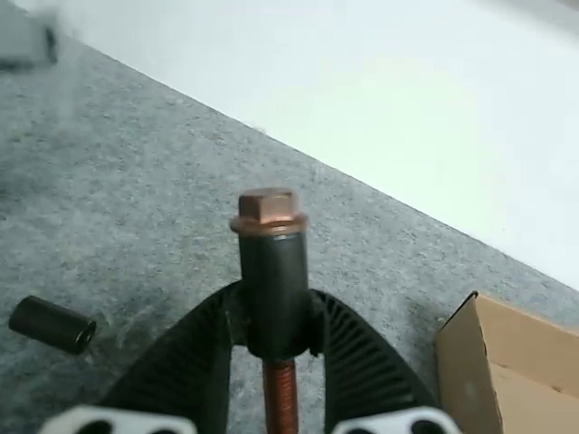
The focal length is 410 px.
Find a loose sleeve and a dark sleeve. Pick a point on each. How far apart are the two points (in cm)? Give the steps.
Loose sleeve: pixel (50, 324), depth ≈ 19.0 cm
Dark sleeve: pixel (271, 286), depth ≈ 10.9 cm
Offset across the image ≈ 11.3 cm
Depth offset = 19.0 − 10.9 = 8.1 cm
Distance = √(offset across the image² + depth offset²) = √(11.3² + 8.1²) = 13.9 cm
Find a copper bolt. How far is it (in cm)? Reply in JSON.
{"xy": [266, 209], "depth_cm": 10.9}
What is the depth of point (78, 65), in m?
0.440
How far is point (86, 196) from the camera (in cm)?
28.4
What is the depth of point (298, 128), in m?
0.451
